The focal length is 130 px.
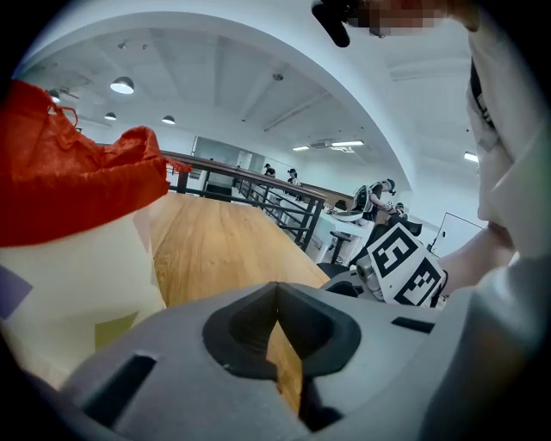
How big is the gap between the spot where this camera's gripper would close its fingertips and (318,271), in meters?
0.342

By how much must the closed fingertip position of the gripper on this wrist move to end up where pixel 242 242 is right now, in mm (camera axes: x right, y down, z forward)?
(-119, 29, 322)

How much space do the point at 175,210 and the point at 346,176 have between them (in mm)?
5975

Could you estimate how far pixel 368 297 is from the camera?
0.136 m

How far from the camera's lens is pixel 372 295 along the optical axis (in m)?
0.132

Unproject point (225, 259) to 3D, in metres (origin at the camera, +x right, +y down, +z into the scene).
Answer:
(-0.129, 0.110, 0.324)

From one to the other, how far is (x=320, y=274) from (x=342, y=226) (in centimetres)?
129.1

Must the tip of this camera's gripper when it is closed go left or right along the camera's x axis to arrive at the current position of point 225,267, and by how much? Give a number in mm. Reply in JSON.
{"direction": "left", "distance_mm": 129}

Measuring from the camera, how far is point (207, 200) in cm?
76.2

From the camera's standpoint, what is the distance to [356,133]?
3394mm

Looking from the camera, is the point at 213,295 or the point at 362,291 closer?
the point at 362,291

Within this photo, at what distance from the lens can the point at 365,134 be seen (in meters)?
3.191

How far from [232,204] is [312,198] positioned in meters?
0.825

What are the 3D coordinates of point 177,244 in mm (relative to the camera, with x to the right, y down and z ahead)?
(-266, 72, 306)

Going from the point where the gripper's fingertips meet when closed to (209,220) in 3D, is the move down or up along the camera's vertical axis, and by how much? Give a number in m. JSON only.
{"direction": "up", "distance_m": 0.046}

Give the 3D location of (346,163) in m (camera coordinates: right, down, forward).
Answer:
(3.116, -2.397, 5.012)

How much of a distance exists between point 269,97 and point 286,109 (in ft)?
2.452

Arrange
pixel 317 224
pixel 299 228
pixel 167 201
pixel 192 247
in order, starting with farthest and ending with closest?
pixel 317 224
pixel 299 228
pixel 167 201
pixel 192 247

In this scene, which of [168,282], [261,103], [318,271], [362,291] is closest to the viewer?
[362,291]

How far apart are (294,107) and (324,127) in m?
1.257

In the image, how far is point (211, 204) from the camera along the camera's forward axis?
2.333 ft

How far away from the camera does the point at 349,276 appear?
19.3 cm

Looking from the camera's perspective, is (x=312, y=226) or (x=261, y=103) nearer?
(x=312, y=226)

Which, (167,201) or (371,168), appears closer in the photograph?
(167,201)

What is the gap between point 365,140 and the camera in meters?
3.491

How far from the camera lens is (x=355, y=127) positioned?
10.224ft

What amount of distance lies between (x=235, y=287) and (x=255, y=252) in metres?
0.155
